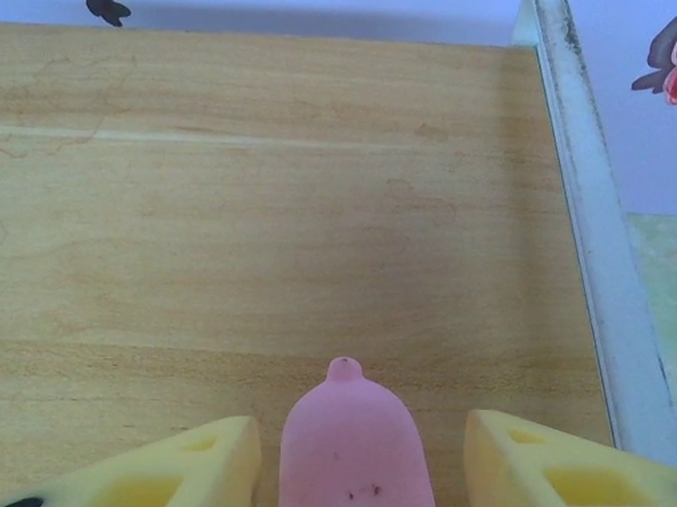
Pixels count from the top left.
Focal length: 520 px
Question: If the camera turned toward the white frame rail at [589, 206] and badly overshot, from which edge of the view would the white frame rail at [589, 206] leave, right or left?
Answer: left

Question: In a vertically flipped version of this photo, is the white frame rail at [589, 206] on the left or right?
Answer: right

